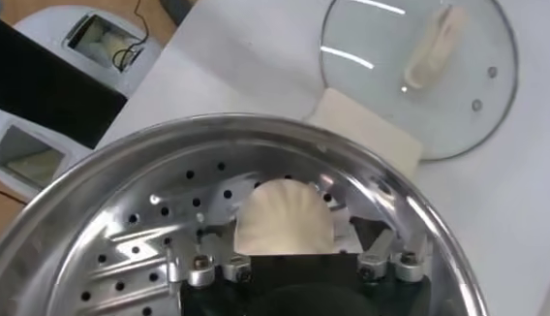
Please report the distance between the lens and pixel <196, 127>. Use metres. Digits only.
=> 0.222
Depth order question: does pixel <217, 180> come after pixel <272, 40> going away from the camera?
=> no
Could you work out the distance between pixel <272, 40> and pixel <217, 180>, in metres? Digits only.
=> 0.246
does pixel <74, 202> sit closer to the lens than pixel <274, 285> does
=> no
Depth estimate for pixel <420, 18>, please. Use metres. Digits only.
=> 0.439
Estimate how far from the lens pixel <475, 298> is. Use metres. Digits only.
=> 0.184
If you measured straight from pixel <196, 127> to pixel <475, 298> with a ruler, what would you get, in metres? Digits only.
=> 0.207
